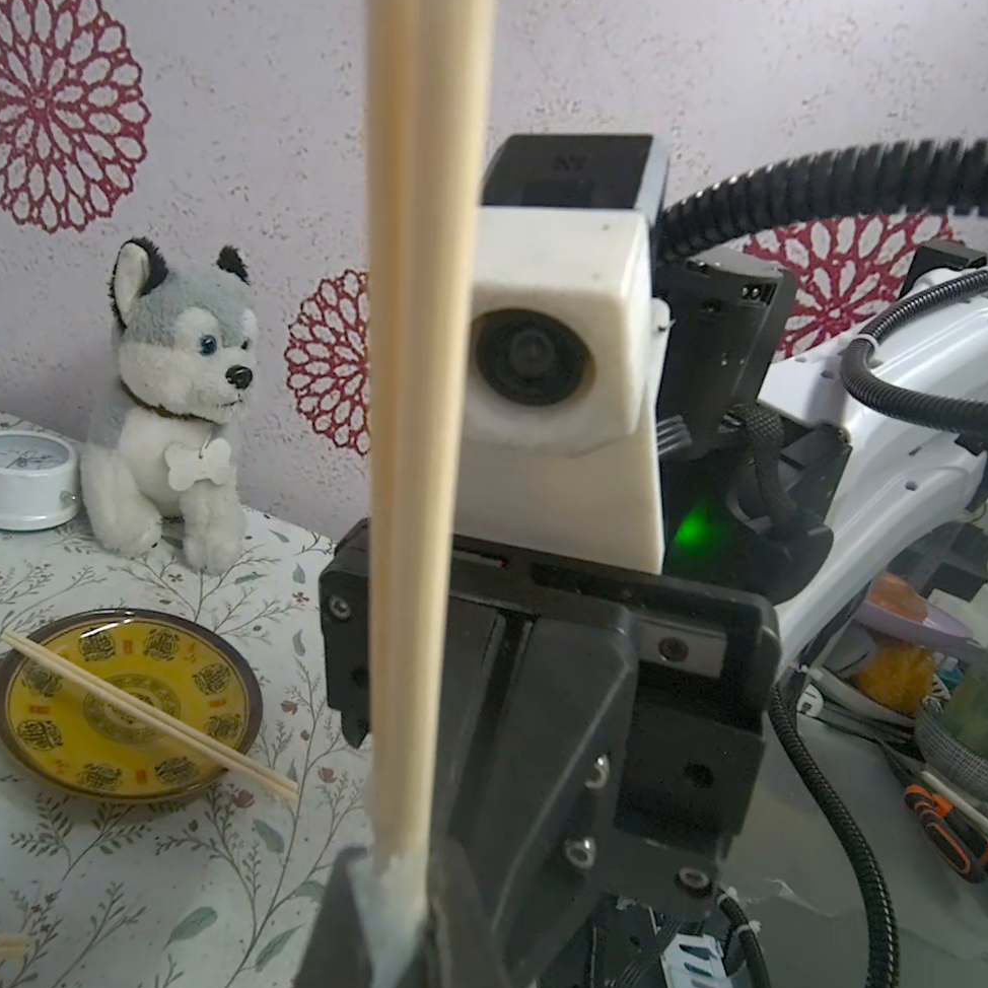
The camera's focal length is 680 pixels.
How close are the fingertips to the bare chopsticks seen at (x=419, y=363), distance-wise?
About 0.071m from the bare chopsticks seen at (x=419, y=363).

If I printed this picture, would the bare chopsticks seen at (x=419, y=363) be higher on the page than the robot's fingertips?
Yes.

